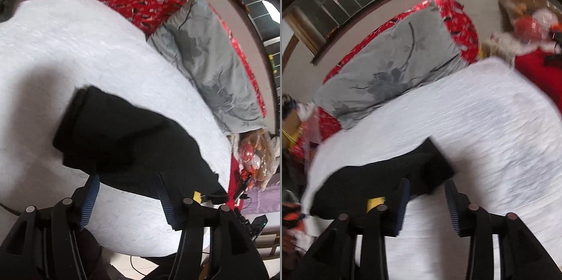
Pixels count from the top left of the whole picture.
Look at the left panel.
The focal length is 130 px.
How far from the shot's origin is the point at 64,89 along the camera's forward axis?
6.19 inches

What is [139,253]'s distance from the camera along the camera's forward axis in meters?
0.19

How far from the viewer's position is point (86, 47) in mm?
192

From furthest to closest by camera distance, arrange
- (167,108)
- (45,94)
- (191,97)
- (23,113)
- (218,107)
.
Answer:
(218,107) → (191,97) → (167,108) → (45,94) → (23,113)

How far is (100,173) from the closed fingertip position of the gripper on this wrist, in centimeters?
5.2

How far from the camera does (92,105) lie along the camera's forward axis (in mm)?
175

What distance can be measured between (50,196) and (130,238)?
15.5 cm

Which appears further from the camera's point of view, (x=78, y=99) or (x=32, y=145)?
(x=78, y=99)

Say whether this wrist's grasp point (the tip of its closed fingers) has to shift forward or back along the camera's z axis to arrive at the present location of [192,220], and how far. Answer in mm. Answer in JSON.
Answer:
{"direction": "back", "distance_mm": 70}

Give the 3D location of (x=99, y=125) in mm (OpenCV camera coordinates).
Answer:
(-55, -20, 175)

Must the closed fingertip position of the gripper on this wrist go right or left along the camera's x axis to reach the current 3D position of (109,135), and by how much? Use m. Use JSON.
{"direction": "left", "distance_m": 0.030}

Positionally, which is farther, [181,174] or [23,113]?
[181,174]

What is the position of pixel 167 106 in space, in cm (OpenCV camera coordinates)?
(6.7, -7.9, 30.2)

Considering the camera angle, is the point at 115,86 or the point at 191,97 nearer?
the point at 115,86

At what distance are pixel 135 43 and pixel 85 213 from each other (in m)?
0.38

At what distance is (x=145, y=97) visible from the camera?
0.26 meters

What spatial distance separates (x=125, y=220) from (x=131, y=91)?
22.9 centimetres

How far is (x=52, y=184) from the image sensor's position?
0.13m

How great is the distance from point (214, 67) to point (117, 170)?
426 millimetres

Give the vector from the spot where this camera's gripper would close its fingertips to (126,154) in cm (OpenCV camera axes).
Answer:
(-0.8, -1.5, 5.8)

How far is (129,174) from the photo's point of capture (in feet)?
0.61

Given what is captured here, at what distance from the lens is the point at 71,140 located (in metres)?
0.15

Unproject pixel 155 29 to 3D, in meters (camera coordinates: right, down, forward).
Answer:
(0.064, -0.379, 0.339)

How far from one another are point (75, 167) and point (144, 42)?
0.39 metres

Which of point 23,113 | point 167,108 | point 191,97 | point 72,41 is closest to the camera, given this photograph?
point 23,113

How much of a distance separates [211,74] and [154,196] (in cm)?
41.9

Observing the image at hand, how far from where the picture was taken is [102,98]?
0.19m
